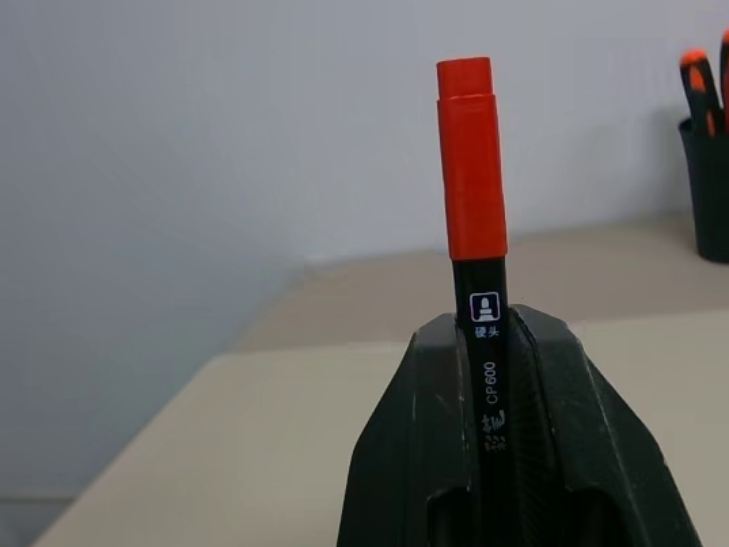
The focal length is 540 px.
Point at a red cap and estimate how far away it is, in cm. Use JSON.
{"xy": [466, 106], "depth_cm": 9.3}
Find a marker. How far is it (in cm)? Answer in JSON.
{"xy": [695, 69], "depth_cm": 44.5}
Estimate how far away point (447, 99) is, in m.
0.093
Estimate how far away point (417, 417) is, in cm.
6.8
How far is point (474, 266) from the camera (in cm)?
9.4
